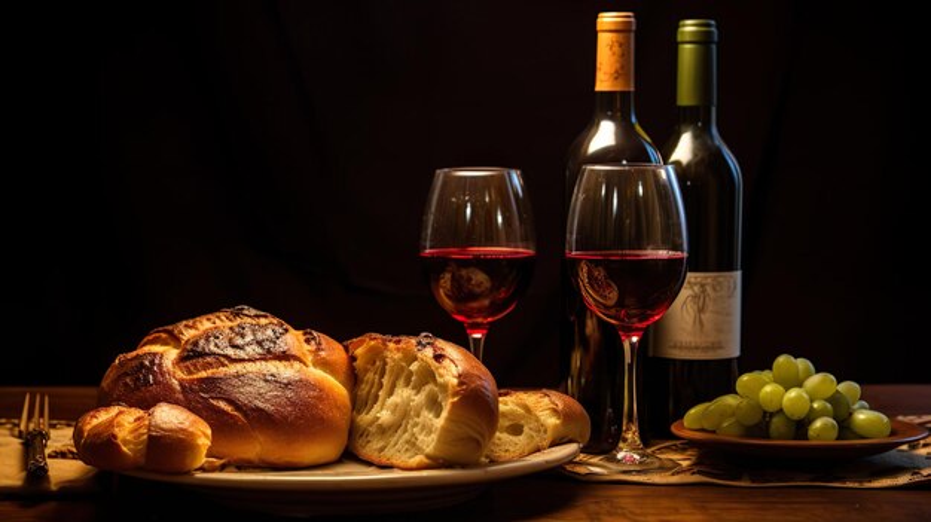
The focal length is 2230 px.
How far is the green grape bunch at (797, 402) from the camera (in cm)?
161.0
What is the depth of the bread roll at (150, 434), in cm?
144.5
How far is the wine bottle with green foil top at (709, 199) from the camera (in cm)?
168.4
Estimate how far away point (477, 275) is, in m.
1.613
